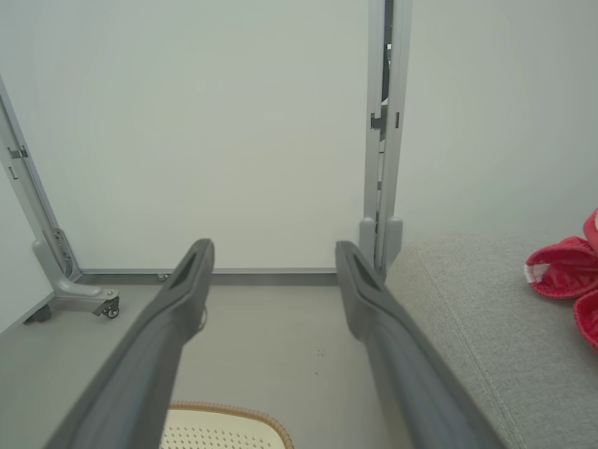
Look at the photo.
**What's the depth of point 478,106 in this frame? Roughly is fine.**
About 707 millimeters from the camera.

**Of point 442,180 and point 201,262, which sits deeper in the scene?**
It's point 442,180.

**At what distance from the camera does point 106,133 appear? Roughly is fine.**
760 millimeters, roughly.

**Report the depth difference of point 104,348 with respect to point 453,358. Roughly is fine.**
About 413 millimeters.

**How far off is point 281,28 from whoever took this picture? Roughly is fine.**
Looks like 657 millimeters.

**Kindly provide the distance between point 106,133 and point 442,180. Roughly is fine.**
Just about 873 millimeters.

